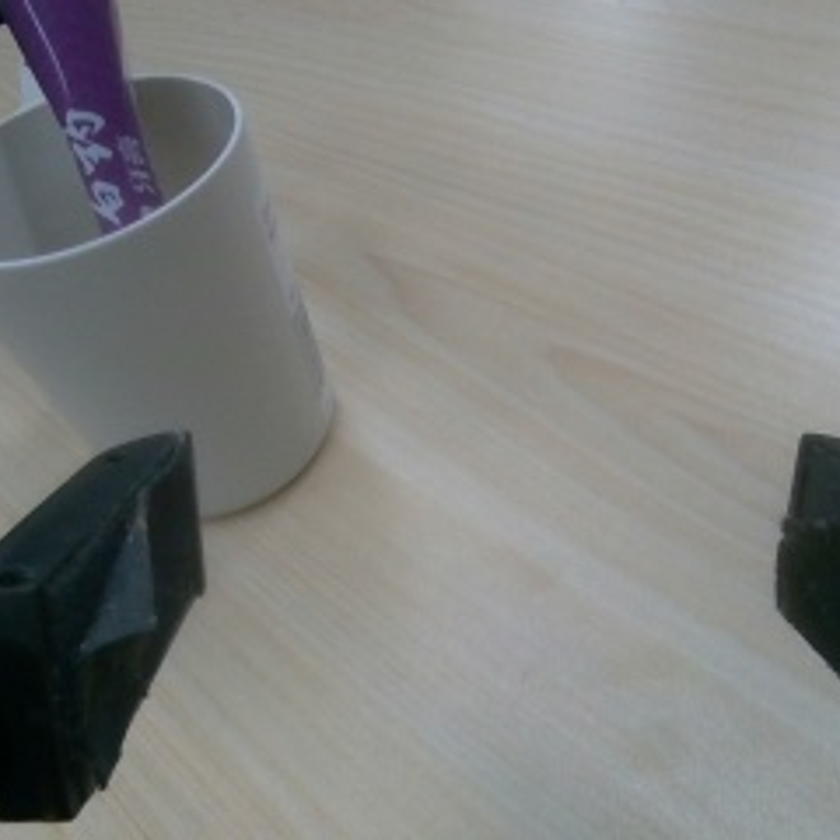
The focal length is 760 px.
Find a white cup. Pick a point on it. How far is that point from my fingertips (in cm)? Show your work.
Where the fingertips would meet: pixel (478, 464), depth ≈ 11.2 cm
White cup: pixel (145, 316), depth ≈ 16.3 cm
Forward = object depth - fingertip depth = 16.3 - 11.2 = 5.1 cm
Right of the fingertips ≈ -6.8 cm
Down from the fingertips ≈ -2.9 cm
Distance = √(forward² + right² + down²) = √(5.1² + (-6.8)² + (-2.9)²) = 9.0 cm
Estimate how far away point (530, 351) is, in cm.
24.3
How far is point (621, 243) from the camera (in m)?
0.27
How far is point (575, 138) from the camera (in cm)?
31.9
